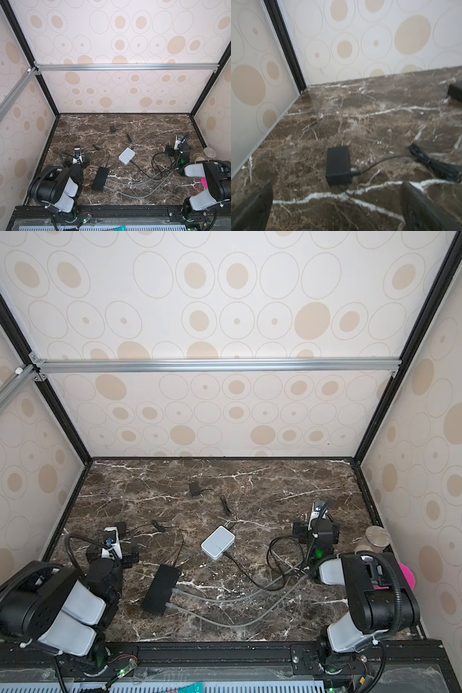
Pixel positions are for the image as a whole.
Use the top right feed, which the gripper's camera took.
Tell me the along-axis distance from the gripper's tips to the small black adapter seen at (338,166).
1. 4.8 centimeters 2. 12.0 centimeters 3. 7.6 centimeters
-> 3
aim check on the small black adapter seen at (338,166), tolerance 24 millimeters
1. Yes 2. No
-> 2
